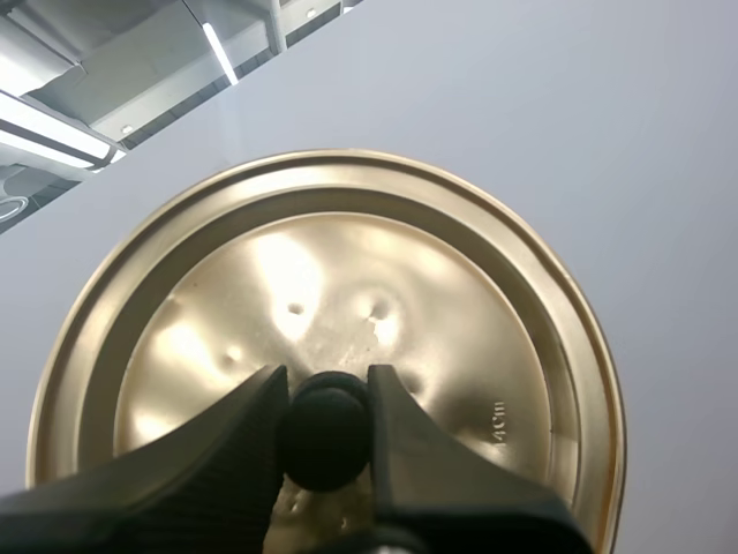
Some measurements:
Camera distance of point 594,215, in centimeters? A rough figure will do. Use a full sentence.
From the lens, point 594,215 is about 28 centimeters away.

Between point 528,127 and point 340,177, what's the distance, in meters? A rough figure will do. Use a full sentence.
Taking depth into account, point 528,127 and point 340,177 are 0.21 meters apart.

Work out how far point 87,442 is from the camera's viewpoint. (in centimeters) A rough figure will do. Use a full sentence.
The z-distance from the camera to point 87,442 is 14 centimeters.

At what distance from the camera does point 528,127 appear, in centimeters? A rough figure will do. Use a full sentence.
Point 528,127 lies at roughly 30 centimeters from the camera.

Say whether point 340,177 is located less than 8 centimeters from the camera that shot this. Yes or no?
no

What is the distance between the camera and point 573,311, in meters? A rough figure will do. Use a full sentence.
The z-distance from the camera to point 573,311 is 0.14 meters.

